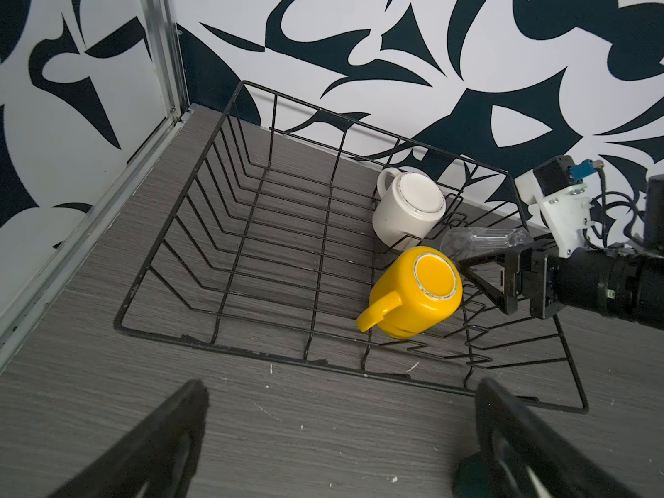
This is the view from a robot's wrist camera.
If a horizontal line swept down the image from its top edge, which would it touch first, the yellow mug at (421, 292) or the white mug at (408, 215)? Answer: The white mug.
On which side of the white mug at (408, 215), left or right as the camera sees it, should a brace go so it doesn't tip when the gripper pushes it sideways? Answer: Right.
